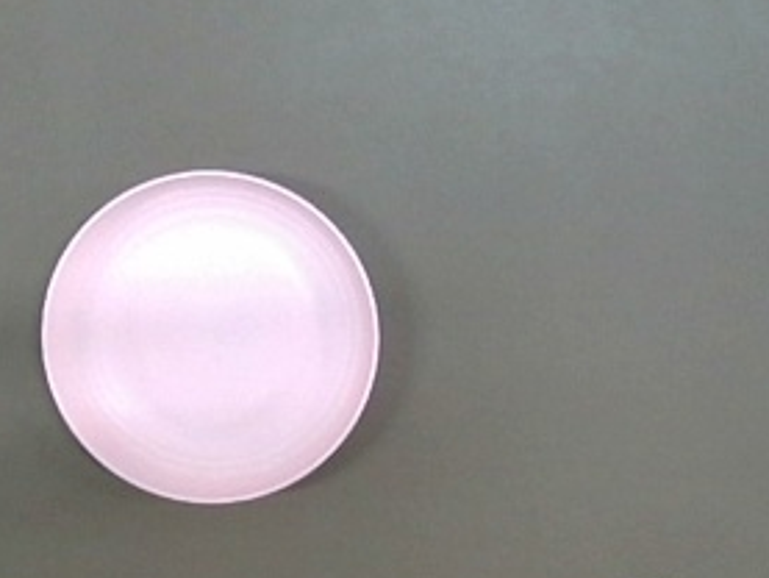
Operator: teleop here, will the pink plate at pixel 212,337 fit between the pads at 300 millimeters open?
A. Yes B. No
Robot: A.
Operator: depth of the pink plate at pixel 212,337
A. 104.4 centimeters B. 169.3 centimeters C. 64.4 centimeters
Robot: C.
